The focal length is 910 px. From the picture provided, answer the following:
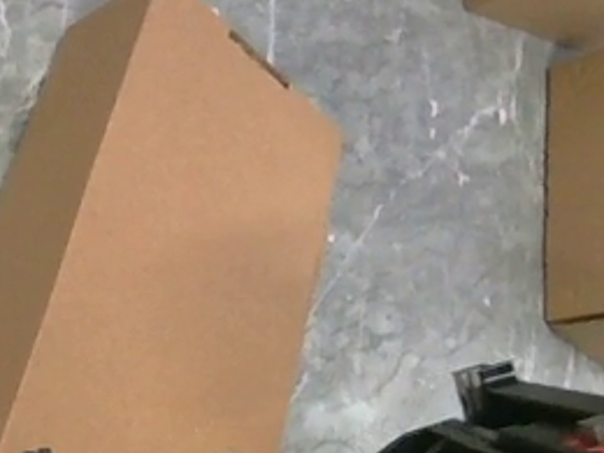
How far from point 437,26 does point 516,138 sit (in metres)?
0.092

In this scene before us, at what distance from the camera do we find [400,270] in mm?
456

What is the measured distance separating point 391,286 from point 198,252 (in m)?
0.187

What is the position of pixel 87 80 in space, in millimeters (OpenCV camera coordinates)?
(-67, -45, 285)

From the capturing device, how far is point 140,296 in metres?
0.252

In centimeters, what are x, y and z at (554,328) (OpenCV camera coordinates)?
(14.6, 6.2, 56.6)

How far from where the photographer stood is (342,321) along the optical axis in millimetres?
410

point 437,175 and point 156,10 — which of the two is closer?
point 156,10

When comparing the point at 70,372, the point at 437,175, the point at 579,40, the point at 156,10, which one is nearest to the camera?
the point at 70,372

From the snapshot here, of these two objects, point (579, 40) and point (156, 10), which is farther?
point (579, 40)

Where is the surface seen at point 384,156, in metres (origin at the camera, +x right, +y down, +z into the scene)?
(0.038, -0.032, 0.468)

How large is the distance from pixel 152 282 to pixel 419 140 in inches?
10.50

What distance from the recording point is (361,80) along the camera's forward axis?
1.529 feet

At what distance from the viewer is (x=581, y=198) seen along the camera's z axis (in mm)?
583

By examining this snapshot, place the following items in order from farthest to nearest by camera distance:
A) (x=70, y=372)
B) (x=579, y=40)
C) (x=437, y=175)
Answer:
(x=579, y=40) > (x=437, y=175) > (x=70, y=372)

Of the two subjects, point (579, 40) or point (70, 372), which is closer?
point (70, 372)

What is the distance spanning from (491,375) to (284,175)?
0.095 metres

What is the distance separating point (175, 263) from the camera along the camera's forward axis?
26.6cm

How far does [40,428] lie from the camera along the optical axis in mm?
215

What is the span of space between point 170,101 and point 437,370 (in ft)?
0.778

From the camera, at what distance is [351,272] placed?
42.5cm

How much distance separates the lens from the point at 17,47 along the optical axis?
30.6 centimetres

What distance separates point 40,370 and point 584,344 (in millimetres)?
431
